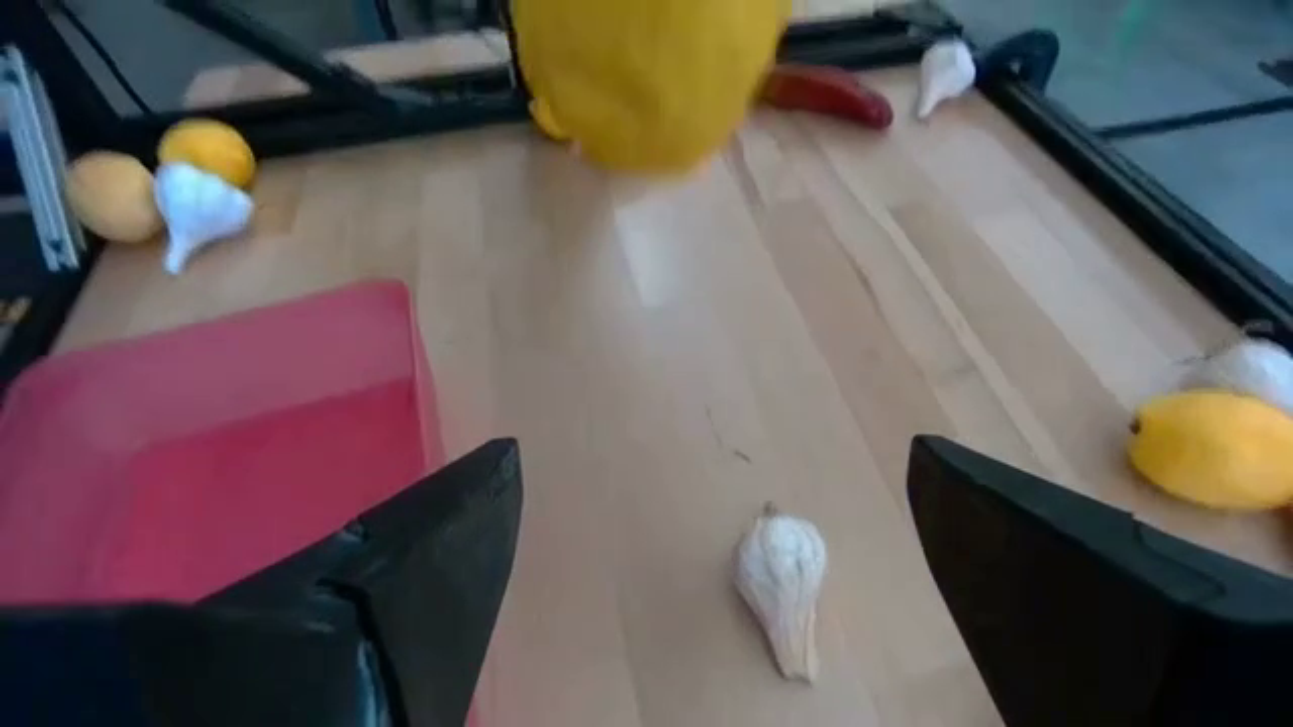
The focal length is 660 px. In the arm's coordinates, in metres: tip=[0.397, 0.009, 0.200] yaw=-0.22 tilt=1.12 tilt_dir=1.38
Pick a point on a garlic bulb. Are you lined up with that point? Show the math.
Garlic bulb: pixel (782, 576)
Where the gripper would land if it went straight down: below the image
Error right in the image ≈ 0.036 m
Error up in the image ≈ 0.060 m
Image right, in the arm's axes = (cos(yaw), sin(yaw)) = (cos(-0.22), sin(-0.22)) = (0.976, -0.218)
Image up, in the arm's axes = (-sin(yaw), cos(yaw)) = (0.218, 0.976)
Move = error right × image right + error up × image up = 0.036 × (0.976, -0.218) + 0.060 × (0.218, 0.976) = (0.048, 0.051) m
Goal = tip + move = (0.397, 0.009) + (0.048, 0.051) = (0.445, 0.060) m
Length of the move = √(0.048² + 0.051²) = 0.070 m
Lined up (within 0.02 m)? 0.070 ≥ 0.02, so no
